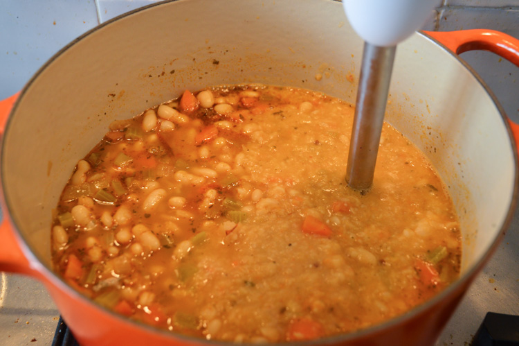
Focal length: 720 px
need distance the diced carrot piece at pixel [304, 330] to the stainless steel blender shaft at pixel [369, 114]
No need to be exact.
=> 5 inches
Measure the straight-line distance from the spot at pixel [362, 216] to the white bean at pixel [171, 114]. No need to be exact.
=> 7 inches
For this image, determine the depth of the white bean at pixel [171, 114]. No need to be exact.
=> 21 inches
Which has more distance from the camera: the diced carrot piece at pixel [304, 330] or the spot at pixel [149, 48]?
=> the spot at pixel [149, 48]
